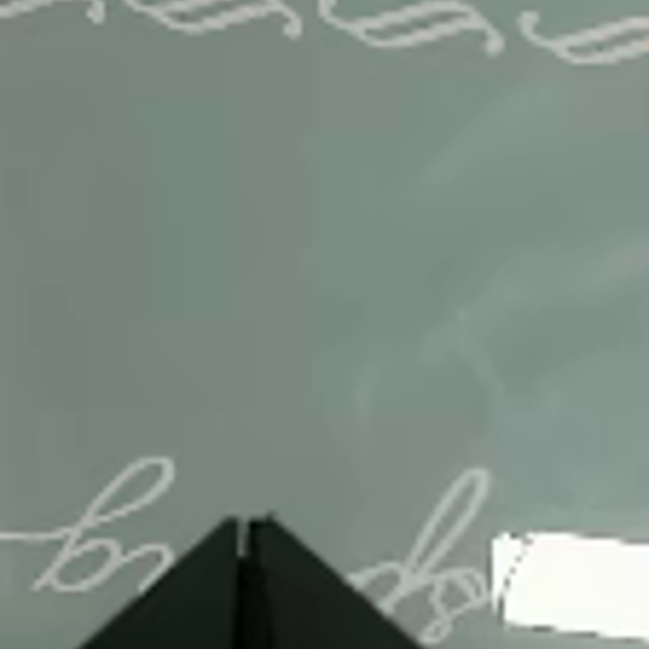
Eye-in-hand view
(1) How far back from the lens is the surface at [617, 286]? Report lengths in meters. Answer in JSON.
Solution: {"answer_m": 0.268}
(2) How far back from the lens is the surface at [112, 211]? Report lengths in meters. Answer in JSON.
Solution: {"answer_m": 0.260}
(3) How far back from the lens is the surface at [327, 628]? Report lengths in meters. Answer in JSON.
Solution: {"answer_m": 0.153}
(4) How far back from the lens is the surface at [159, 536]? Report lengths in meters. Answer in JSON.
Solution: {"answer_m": 0.292}
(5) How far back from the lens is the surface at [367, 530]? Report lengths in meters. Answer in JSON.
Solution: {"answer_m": 0.291}
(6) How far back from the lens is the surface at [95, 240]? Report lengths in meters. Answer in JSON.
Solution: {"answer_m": 0.262}
